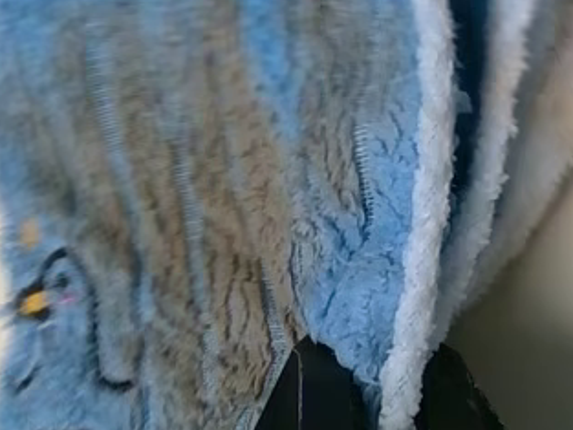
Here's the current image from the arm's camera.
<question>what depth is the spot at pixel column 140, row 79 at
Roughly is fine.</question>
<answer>6 in</answer>
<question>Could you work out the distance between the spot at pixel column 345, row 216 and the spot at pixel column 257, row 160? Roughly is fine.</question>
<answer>1 in</answer>
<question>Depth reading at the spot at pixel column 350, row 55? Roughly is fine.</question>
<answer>5 in</answer>
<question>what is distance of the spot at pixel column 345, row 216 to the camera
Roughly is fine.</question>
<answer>5 in</answer>
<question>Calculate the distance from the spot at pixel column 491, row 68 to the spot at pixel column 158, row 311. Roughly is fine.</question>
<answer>3 in</answer>
